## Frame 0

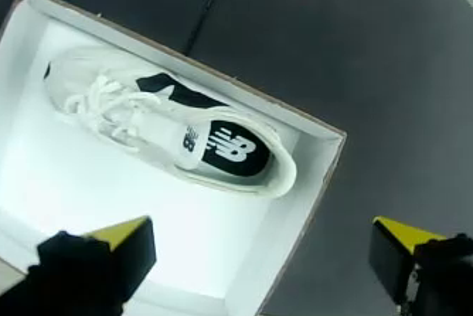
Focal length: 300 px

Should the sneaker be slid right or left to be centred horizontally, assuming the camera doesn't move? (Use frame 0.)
Right.
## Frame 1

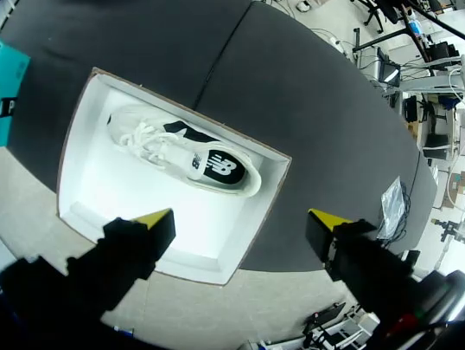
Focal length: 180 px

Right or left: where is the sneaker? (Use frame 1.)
Left.
